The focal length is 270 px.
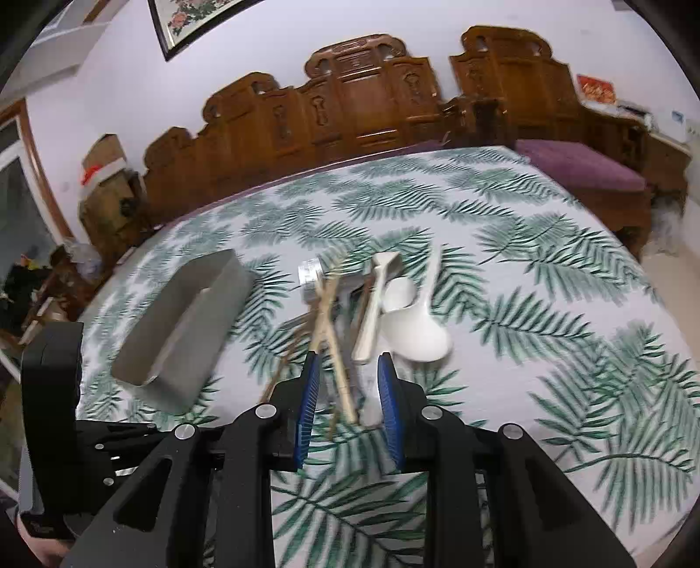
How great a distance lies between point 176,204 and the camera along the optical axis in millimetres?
1585

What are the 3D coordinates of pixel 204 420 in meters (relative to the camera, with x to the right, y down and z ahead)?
(-0.131, 0.114, 0.200)

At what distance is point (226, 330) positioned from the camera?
0.914 feet

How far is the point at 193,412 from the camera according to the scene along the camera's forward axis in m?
0.210

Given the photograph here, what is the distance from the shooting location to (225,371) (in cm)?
24.0

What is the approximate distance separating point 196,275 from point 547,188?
0.582 m

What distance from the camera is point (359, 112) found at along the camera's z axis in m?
1.107

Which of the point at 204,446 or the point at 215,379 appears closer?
the point at 204,446

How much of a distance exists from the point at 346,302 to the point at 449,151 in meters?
0.561

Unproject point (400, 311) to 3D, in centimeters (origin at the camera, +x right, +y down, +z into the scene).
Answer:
(4.1, 1.3, 21.5)

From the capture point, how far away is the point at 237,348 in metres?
0.261

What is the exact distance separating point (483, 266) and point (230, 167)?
1596 mm

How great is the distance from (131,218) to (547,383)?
230.6 centimetres

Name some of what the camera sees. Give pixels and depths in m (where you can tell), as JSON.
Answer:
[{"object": "white spoons", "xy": [416, 332], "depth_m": 0.205}, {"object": "pale chopsticks", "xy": [333, 337], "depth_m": 0.222}, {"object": "purple cushion", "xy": [582, 166]}, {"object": "container", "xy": [184, 332], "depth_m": 0.220}, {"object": "forks", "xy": [311, 275]}]

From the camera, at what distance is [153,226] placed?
1.696 meters

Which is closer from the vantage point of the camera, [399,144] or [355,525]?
[355,525]

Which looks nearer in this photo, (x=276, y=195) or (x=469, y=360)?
(x=469, y=360)

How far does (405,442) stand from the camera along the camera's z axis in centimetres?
7.0
